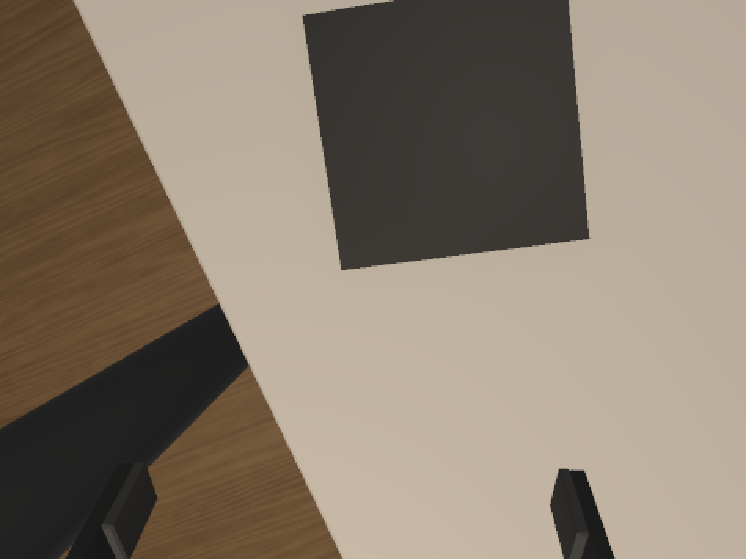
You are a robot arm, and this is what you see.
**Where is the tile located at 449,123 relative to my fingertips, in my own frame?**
0.029 m right, 0.040 m up and 0.139 m forward.

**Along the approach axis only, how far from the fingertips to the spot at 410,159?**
Approx. 0.134 m.

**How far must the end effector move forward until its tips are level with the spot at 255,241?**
Approx. 0.129 m.

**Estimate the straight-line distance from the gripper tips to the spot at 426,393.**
Approx. 0.125 m.

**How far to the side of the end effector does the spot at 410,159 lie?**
0.013 m right.

